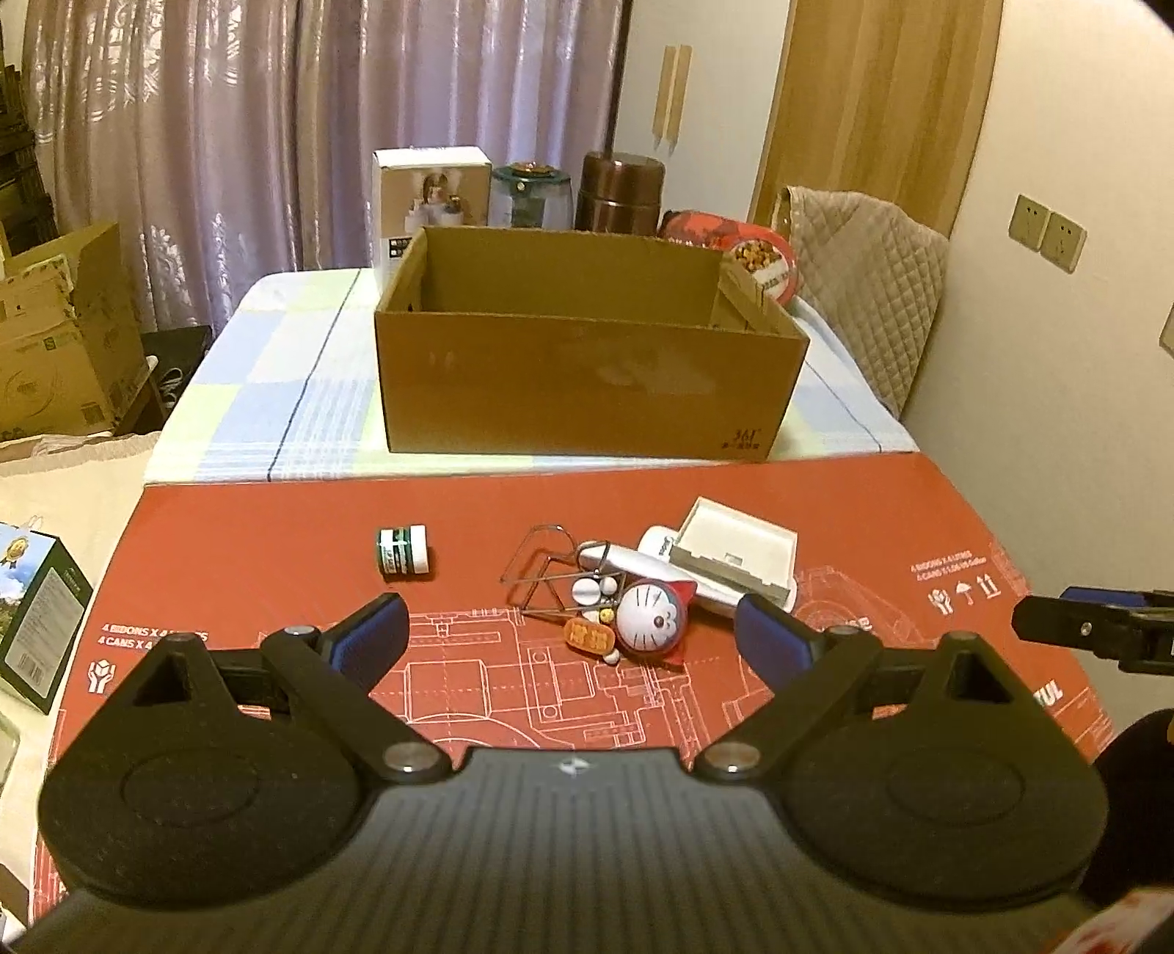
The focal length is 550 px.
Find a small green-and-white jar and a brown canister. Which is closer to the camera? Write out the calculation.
Small green-and-white jar: at (402, 552), depth ~ 33.3 cm
Brown canister: at (622, 193), depth ~ 63.2 cm
Compare the depths: 33.3 < 63.2
Answer: small green-and-white jar
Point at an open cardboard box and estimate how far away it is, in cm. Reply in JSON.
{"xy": [588, 382], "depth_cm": 40.9}
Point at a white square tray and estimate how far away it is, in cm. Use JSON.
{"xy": [736, 552], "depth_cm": 37.8}
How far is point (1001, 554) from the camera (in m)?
0.419
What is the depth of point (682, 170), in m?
0.990
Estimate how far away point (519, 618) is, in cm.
33.6
